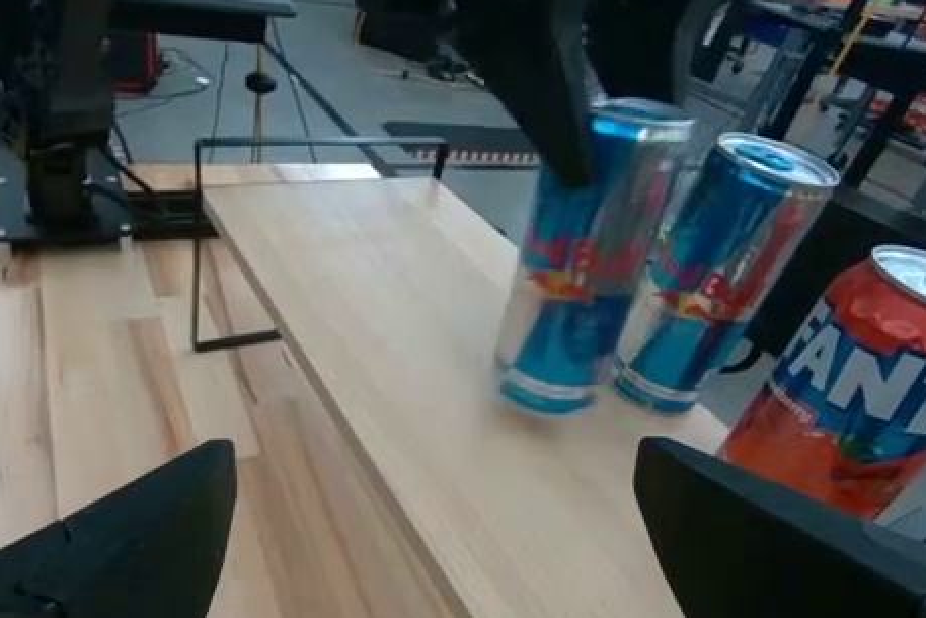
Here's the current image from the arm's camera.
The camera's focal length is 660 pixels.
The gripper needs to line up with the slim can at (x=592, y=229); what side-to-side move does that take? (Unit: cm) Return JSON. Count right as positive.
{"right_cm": 7.2}
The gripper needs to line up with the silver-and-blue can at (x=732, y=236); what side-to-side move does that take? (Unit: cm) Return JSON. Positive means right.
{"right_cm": 14.4}
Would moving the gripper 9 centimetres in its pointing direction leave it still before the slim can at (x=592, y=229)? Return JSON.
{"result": true}
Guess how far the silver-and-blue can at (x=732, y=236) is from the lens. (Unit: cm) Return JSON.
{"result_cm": 28.8}
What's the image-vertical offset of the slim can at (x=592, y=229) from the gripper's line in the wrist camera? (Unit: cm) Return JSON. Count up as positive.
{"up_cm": 0.9}
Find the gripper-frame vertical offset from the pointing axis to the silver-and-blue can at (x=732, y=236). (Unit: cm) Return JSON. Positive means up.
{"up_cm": 0.1}
